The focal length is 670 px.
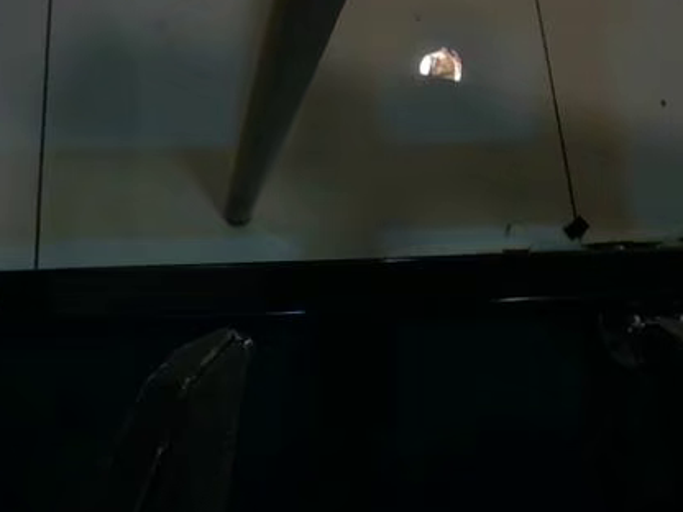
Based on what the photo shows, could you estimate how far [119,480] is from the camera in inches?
2.98

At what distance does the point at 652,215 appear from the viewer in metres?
0.812

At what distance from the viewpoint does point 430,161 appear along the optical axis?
0.811 meters

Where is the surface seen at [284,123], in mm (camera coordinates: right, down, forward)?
(-48, -115, 588)

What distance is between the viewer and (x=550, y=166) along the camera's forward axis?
81.8 centimetres

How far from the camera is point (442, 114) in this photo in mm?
823

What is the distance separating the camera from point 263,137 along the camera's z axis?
603mm

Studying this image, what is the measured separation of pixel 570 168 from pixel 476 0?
248 mm

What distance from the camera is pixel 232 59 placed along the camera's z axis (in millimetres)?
818

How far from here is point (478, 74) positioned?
2.738 feet

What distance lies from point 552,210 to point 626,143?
0.136 meters

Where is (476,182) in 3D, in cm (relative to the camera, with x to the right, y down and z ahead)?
(16.5, -8.9, 80.9)

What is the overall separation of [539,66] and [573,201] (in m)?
0.180

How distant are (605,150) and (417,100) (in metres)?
0.243

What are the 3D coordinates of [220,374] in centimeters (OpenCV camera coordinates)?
(-1.7, 1.7, 10.0)

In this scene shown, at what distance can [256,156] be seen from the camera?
637 mm

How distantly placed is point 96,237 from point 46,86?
0.633 ft

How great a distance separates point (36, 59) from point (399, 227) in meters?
0.468
